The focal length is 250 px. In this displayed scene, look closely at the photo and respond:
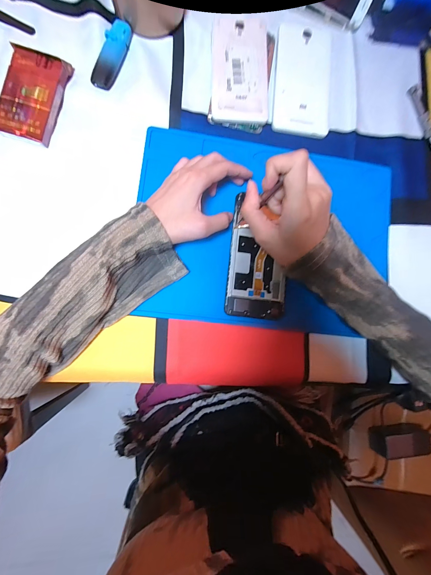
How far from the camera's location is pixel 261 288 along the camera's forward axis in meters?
0.299

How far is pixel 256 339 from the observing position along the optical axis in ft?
1.000

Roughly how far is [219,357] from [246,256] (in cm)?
12.6

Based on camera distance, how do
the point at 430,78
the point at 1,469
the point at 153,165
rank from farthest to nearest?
the point at 430,78 > the point at 153,165 > the point at 1,469

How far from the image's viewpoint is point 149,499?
32.9 centimetres

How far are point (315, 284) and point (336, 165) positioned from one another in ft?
0.593

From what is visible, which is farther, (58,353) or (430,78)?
(430,78)

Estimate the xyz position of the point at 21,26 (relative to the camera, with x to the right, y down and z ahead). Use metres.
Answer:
(-0.232, -0.313, 0.298)

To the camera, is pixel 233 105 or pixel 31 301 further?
pixel 233 105

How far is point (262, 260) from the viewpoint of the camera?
0.302 metres

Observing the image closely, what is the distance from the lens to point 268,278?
0.302 m

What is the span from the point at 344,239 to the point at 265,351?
160 millimetres

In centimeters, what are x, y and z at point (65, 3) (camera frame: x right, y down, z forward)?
(-18.6, -35.1, 30.8)

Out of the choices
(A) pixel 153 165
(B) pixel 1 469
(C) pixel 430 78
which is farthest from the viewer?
(C) pixel 430 78

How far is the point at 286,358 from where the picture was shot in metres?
0.303

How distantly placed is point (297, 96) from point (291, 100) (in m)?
0.011

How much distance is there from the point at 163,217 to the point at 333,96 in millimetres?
293

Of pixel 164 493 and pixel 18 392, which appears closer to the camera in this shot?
pixel 18 392

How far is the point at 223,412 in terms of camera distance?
383 millimetres

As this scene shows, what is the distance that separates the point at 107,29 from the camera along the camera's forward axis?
30.0cm

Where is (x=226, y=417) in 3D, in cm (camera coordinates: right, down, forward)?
(1.7, 19.6, 37.6)

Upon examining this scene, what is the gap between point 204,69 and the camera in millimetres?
314

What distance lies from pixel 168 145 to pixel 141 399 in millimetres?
415
